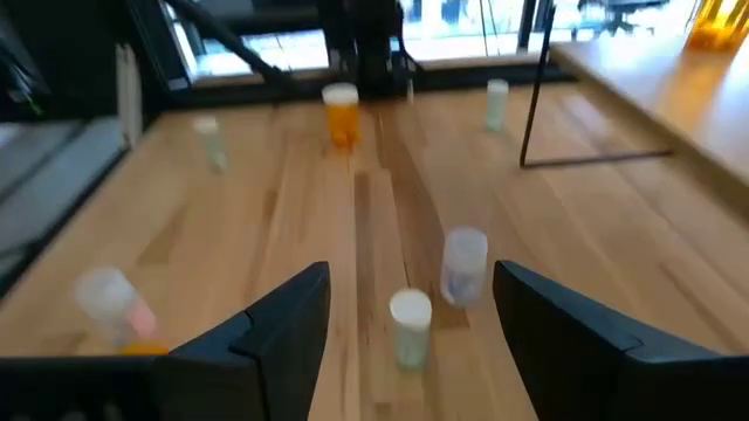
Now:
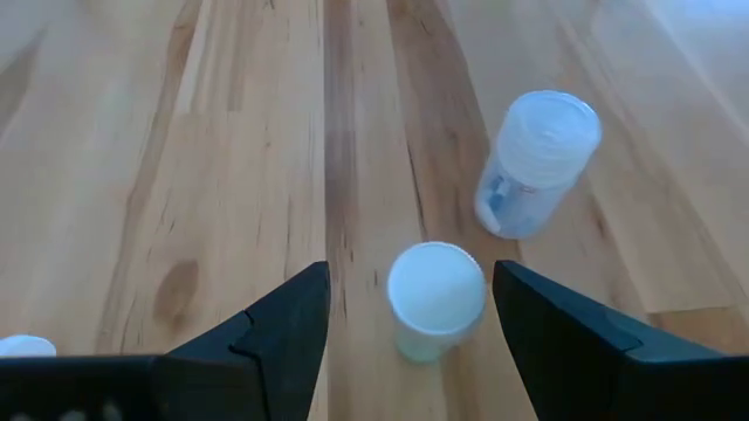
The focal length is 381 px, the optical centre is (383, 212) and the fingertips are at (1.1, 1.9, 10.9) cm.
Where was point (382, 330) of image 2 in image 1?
[388, 354]
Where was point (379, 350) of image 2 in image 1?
[387, 365]
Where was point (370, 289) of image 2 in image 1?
[381, 333]
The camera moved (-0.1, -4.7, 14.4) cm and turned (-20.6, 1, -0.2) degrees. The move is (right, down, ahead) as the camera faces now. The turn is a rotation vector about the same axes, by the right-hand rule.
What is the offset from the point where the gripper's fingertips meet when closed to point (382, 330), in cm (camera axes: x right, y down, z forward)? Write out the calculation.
Match in image 1: (388, 354)
Lens distortion: small
With the camera's turn undone = (388, 354) rotated by (20.6, -1, 0.2) degrees = (381, 211)
Disparity in y = 211 - 330 = -119 px
Pixels from centre = 211 - 212 = -1 px
Depth = (focal length × move down - pixels from centre × move ahead) / disparity = (381 × (-4.7) - (-1) × 14.4) / (-119) = (-1790.7 - (-14.4)) / (-119) = -1776.3 / (-119) = 14.9 cm
Right of the camera = (x - centre x) × depth / focal length = (382 - 383) × 14.9 / 381 = 0.0 cm
Down from the camera = (y - centre y) × depth / focal length = (330 - 212) × 14.9 / 381 = 4.6 cm
Offset = (right, down, depth) - fingertips = (0.0, 4.6, 14.9) - (1.1, 1.9, 10.9) = (-1.1, 2.7, 4.0) cm
Between the fingers? no
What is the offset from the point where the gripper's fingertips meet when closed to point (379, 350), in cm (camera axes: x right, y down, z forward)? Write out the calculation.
Match in image 1: (387, 365)
Lens distortion: small
With the camera's turn undone = (387, 365) rotated by (20.6, -1, 0.2) degrees = (380, 221)
Disparity in y = 221 - 350 = -129 px
Pixels from centre = 221 - 212 = 9 px
Depth = (focal length × move down - pixels from centre × move ahead) / disparity = (381 × (-4.7) - 9 × 14.4) / (-129) = (-1790.7 - 129.6) / (-129) = -1920.3 / (-129) = 14.9 cm
Right of the camera = (x - centre x) × depth / focal length = (379 - 383) × 14.9 / 381 = -0.2 cm
Down from the camera = (y - centre y) × depth / focal length = (350 - 212) × 14.9 / 381 = 5.4 cm
Offset = (right, down, depth) - fingertips = (-0.2, 5.4, 14.9) - (1.1, 1.9, 10.9) = (-1.3, 3.5, 4.0) cm
Between the fingers? no
